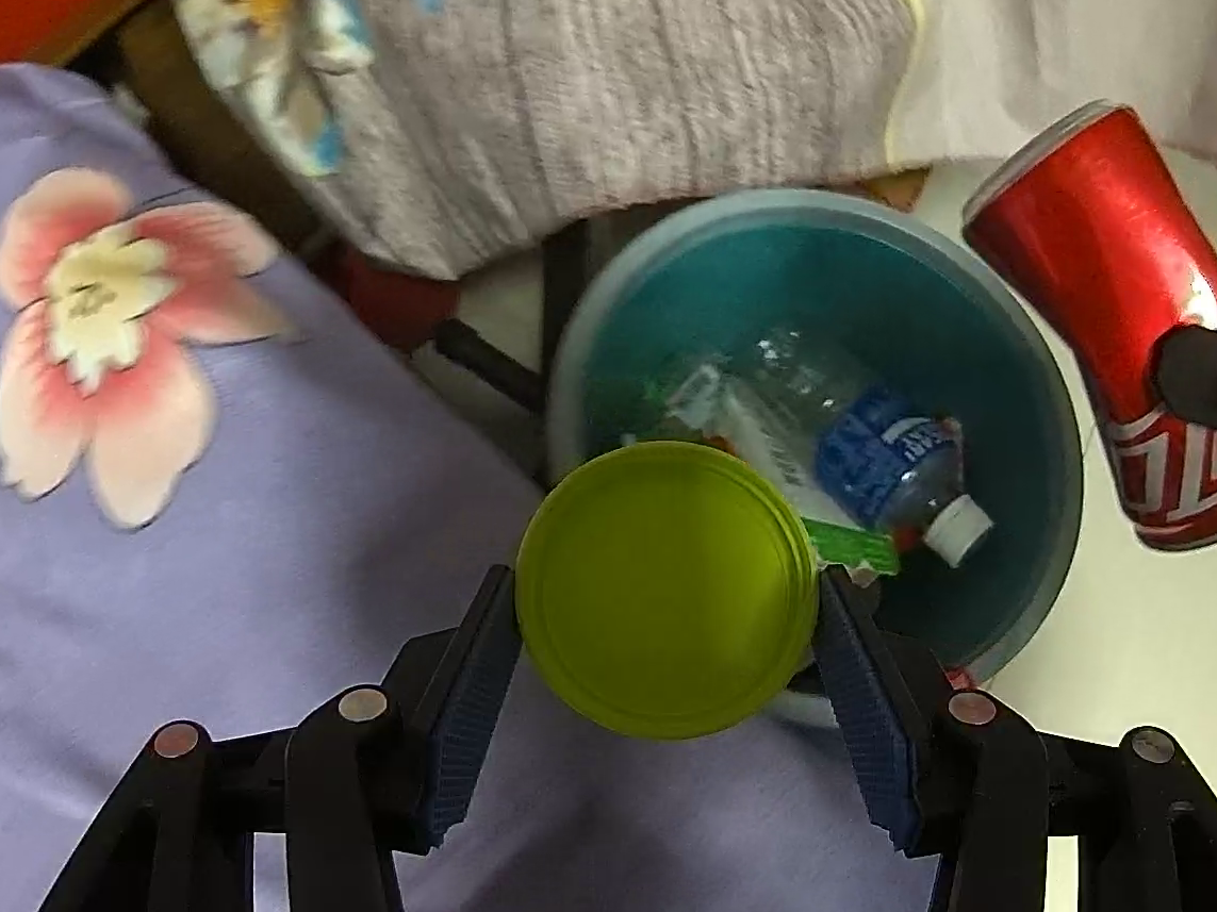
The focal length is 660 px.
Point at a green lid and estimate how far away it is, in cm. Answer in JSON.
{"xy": [667, 576], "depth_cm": 11.9}
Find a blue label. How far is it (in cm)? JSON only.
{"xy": [880, 442], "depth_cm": 29.2}
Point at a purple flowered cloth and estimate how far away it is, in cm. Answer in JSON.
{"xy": [708, 908], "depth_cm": 12.2}
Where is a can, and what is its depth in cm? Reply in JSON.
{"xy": [1081, 220], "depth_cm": 10.4}
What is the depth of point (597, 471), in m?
0.123
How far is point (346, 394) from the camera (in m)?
0.173
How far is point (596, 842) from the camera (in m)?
0.127
